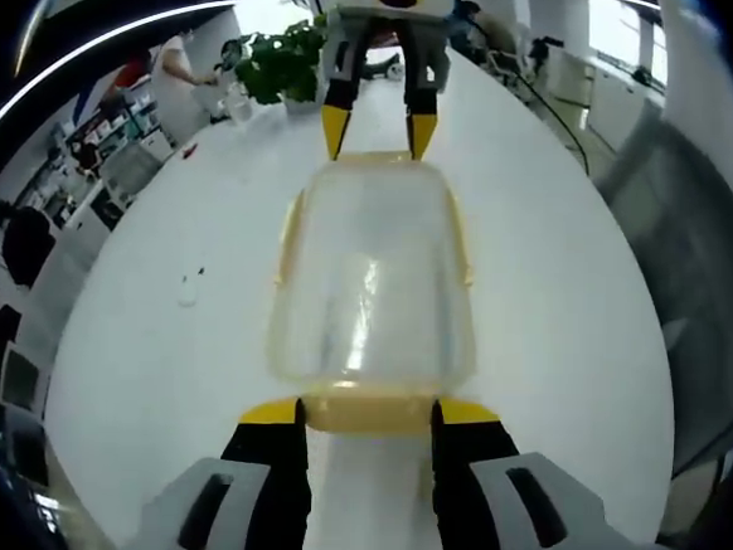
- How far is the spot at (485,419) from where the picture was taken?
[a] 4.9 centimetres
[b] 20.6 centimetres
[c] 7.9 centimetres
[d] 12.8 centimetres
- c
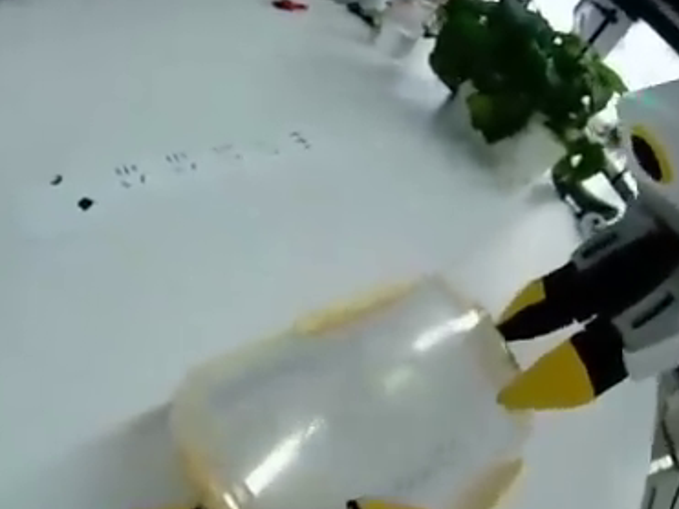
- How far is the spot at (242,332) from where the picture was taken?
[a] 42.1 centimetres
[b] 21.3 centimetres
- b
